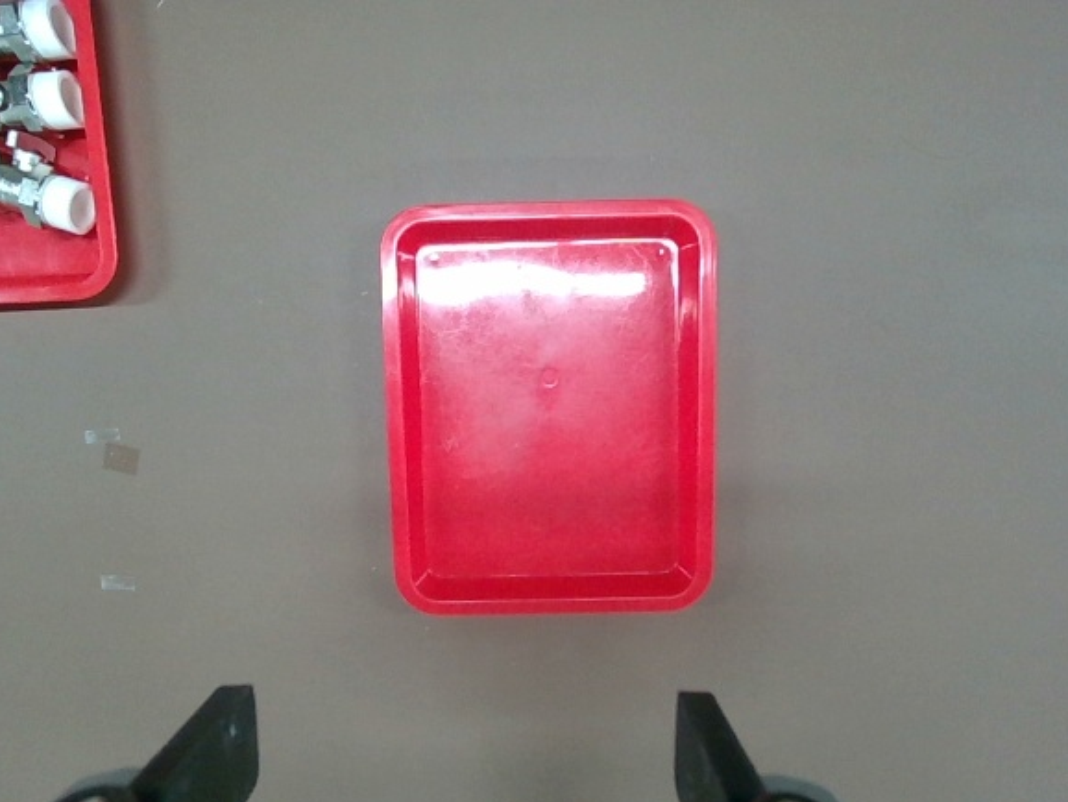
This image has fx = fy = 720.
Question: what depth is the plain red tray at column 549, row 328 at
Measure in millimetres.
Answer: 595 mm.

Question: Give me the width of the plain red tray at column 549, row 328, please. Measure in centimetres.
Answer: 26.0 cm.

